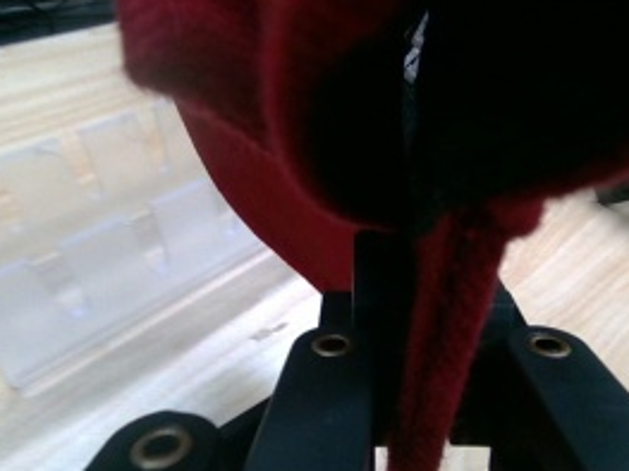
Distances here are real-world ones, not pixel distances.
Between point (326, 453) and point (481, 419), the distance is 4cm.
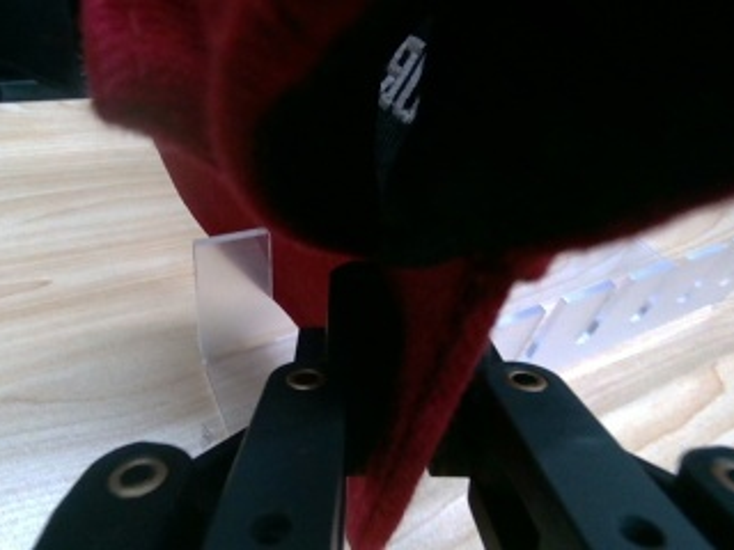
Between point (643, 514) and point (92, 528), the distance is 6cm.
